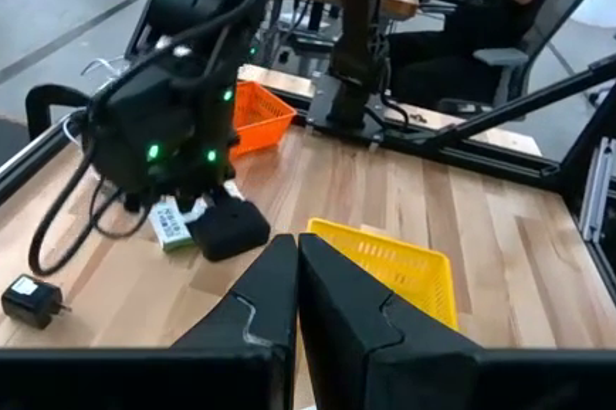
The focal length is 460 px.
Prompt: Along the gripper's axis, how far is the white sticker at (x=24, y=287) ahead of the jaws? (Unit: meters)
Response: About 0.254 meters along the axis.

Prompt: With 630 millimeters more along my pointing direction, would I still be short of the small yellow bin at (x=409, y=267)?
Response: no

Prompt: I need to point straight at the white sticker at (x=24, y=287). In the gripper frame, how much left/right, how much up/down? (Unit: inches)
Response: To center the white sticker at (x=24, y=287) on the tool axis, the gripper moves 8.8 inches to the left and 6.9 inches down.

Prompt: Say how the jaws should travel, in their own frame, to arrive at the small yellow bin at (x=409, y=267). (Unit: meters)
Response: Shift 0.152 meters to the right, 0.213 meters down and 0.353 meters forward.

